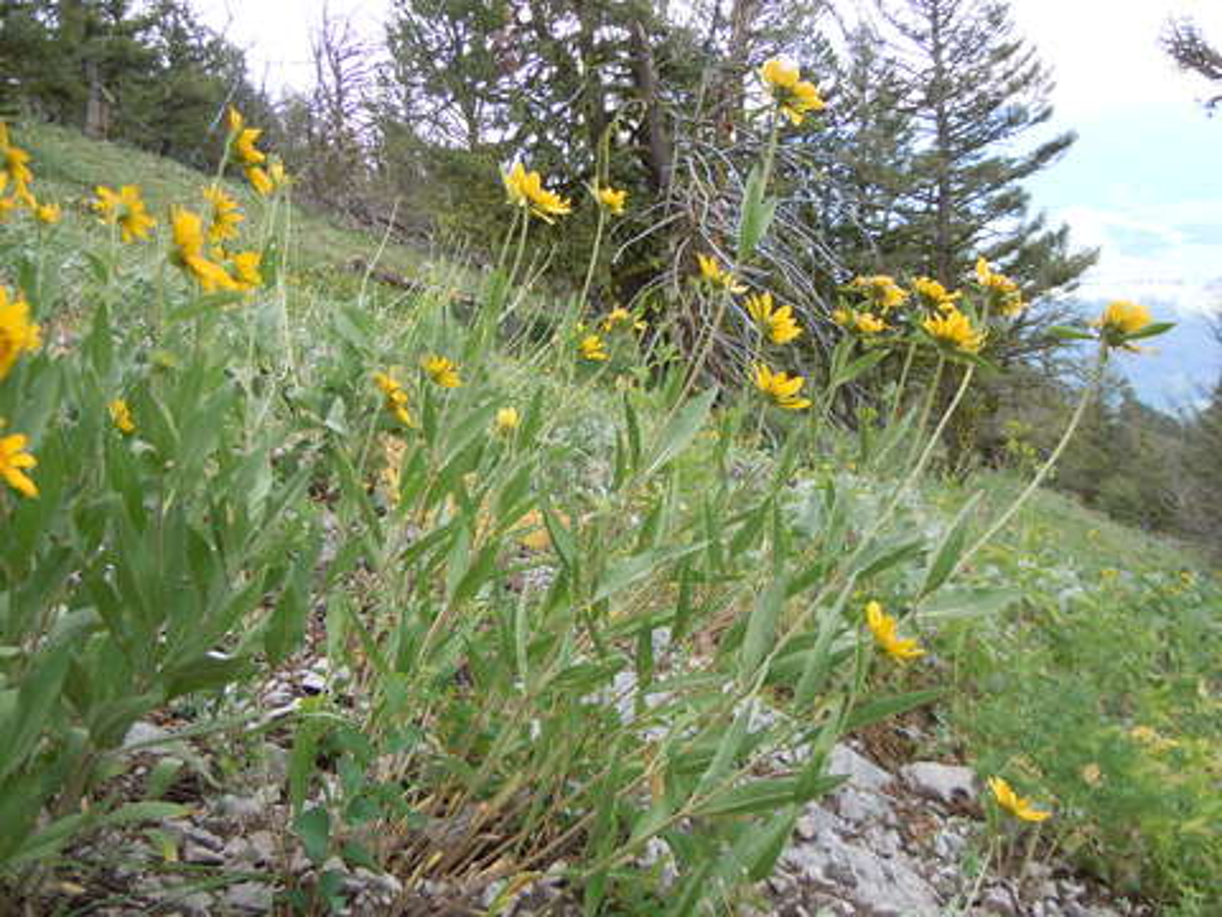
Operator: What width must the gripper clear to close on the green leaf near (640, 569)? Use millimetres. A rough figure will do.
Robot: 18 millimetres
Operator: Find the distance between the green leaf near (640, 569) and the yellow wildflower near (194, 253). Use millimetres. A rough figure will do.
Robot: 392 millimetres
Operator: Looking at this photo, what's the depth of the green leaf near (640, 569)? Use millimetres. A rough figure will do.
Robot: 811 millimetres
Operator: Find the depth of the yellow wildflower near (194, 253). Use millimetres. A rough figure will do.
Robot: 807 millimetres
